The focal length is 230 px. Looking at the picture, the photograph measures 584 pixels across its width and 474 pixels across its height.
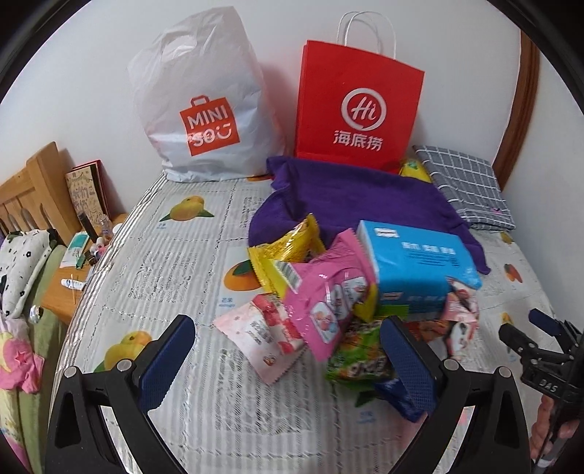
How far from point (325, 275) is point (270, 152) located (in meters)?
0.297

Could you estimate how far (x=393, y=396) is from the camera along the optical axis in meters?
0.134

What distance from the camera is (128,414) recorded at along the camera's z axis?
3.9 centimetres

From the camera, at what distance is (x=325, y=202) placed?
1.178 ft

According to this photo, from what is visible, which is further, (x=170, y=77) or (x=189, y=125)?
(x=189, y=125)

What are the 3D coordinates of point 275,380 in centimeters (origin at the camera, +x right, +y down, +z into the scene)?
(-1.0, 10.5, 16.5)

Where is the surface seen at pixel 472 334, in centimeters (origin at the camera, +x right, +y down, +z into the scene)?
(18.4, 8.1, 15.5)

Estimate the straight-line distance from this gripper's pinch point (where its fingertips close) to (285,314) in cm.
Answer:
6.1

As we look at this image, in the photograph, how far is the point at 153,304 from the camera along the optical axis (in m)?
0.206

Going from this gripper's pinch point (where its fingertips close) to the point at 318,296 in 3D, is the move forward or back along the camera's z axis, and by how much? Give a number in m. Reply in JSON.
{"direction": "forward", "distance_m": 0.035}

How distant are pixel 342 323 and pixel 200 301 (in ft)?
0.467

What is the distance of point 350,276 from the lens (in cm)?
16.8

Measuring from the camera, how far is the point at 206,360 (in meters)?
0.173

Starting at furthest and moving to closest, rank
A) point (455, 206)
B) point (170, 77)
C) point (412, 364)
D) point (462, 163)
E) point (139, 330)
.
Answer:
point (462, 163) > point (455, 206) > point (170, 77) > point (139, 330) > point (412, 364)

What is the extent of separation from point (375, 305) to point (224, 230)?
21.3cm

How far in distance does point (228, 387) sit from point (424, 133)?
2.117 feet

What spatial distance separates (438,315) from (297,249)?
0.623ft

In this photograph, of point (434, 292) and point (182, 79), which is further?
point (182, 79)

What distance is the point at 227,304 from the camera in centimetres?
21.7

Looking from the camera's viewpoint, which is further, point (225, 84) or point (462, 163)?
point (462, 163)

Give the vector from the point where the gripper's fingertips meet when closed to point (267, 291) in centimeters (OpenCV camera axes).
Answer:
(-2.0, 0.5, 9.8)

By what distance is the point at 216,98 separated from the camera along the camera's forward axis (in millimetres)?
273

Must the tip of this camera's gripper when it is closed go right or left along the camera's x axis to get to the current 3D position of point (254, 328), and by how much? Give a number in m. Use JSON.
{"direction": "left", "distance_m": 0.028}

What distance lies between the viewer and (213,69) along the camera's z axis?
0.231 metres

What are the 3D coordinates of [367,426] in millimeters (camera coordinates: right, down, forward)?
(66, 145, 136)

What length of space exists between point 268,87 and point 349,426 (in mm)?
554

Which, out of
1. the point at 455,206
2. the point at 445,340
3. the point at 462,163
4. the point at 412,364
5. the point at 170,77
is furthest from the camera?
the point at 462,163
